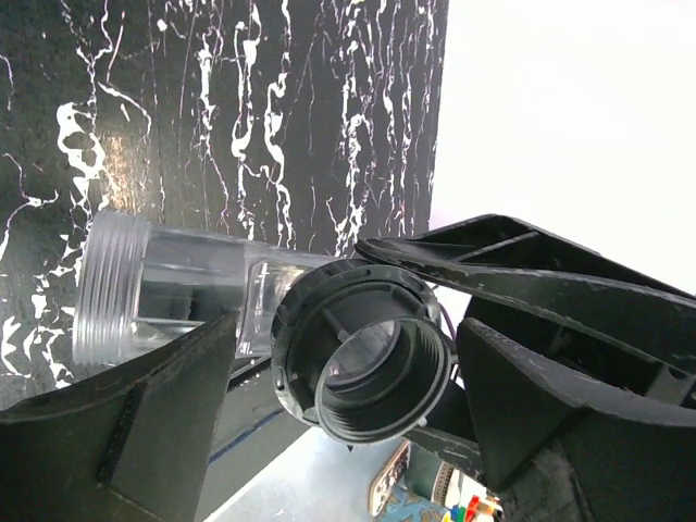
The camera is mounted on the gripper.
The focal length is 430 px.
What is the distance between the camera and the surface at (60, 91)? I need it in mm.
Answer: 236 millimeters
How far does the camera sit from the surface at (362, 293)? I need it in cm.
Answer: 14.6 centimeters
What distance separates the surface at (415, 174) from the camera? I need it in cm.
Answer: 66.0 centimeters
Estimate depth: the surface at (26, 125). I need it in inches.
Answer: 8.9 inches
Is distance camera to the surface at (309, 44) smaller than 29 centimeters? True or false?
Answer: false
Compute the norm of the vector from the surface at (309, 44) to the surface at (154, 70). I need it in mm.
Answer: 171 millimeters
